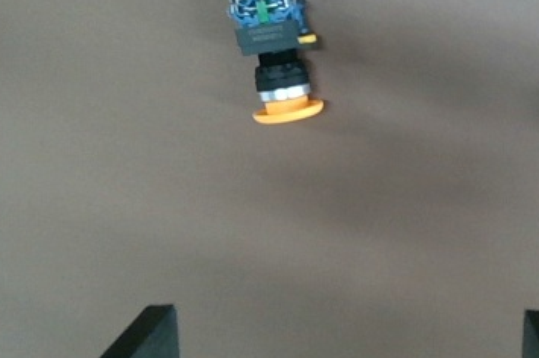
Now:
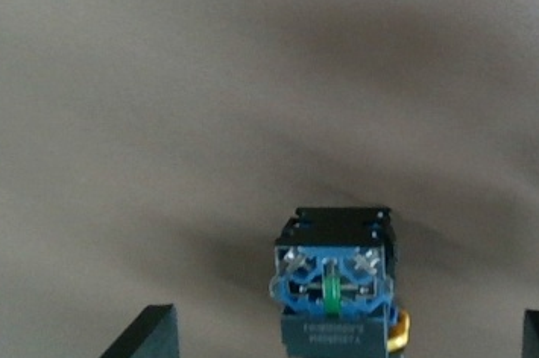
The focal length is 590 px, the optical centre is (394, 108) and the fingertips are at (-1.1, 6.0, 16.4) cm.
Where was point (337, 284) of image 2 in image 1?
[264, 4]
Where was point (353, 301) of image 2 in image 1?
[274, 13]
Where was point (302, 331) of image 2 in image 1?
[248, 35]
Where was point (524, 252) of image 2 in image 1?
out of view
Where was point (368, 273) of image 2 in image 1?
out of view
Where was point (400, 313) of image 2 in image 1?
[309, 30]
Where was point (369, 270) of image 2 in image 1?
out of view
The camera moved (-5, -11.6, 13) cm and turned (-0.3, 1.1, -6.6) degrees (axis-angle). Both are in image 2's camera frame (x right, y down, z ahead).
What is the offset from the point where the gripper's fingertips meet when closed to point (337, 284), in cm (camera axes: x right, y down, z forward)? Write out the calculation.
Match in image 1: (264, 4)
Lens distortion: small
Without the rotation = (264, 4) rotated by (0.3, -1.1, 6.6) degrees = (265, -15)
Disparity in y = -15 − 284 = -299 px
Pixels from centre = -15 − 108 = -123 px
Depth = (focal length × move down − pixels from centre × move ahead) / disparity = (590 × (-11.6) − (-123) × 13) / (-299) = (-6844 − (-1599)) / (-299) = -5245 / (-299) = 17.5 cm
Right of the camera = (x − centre x) × depth / focal length = (337 − 394) × 17.5 / 590 = -1.7 cm
Down from the camera = (y − centre y) × depth / focal length = (284 − 108) × 17.5 / 590 = 5.2 cm
From the fingertips = (right, down, depth) − fingertips = (-1.7, 5.2, 17.5) − (-1.1, 6.0, 16.4) = (-0.6, -0.8, 1.1) cm
Between the fingers? maybe
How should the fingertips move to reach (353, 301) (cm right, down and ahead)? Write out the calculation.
Match in image 1: (274, 13)
Lens distortion: small
Without the rotation = (274, 13) rotated by (0.3, -1.1, 6.6) degrees = (274, -4)
Disparity in y = -4 − 301 = -305 px
Pixels from centre = -4 − 108 = -112 px
Depth = (focal length × move down − pixels from centre × move ahead) / disparity = (590 × (-11.6) − (-112) × 13) / (-305) = (-6844 − (-1456)) / (-305) = -5388 / (-305) = 17.7 cm
Right of the camera = (x − centre x) × depth / focal length = (353 − 394) × 17.7 / 590 = -1.2 cm
Down from the camera = (y − centre y) × depth / focal length = (301 − 108) × 17.7 / 590 = 5.8 cm
From the fingertips = (right, down, depth) − fingertips = (-1.2, 5.8, 17.7) − (-1.1, 6.0, 16.4) = (-0.1, -0.2, 1.3) cm
Between the fingers? maybe
